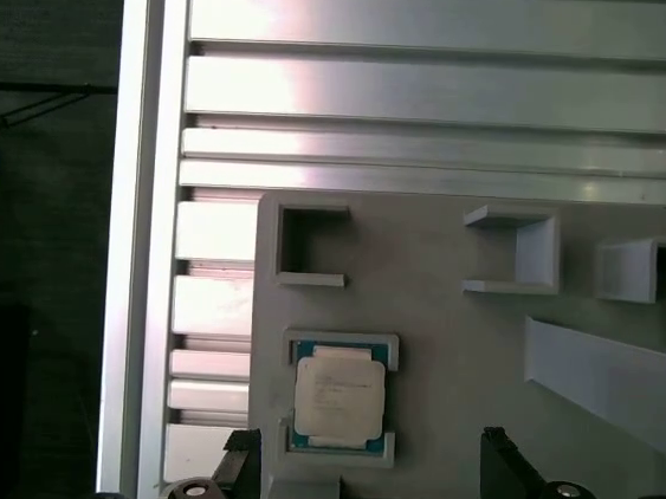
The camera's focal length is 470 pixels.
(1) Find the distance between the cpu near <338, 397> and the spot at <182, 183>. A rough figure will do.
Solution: approx 6 inches
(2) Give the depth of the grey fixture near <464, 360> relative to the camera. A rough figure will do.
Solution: The depth is 9 inches.
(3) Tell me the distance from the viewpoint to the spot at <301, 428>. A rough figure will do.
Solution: That's 9 inches.
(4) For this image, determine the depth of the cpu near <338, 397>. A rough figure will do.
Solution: About 9 inches from the camera.
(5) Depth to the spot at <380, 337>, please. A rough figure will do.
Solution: Around 9 inches.
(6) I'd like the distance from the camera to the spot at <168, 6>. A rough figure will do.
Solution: 10 inches, roughly.
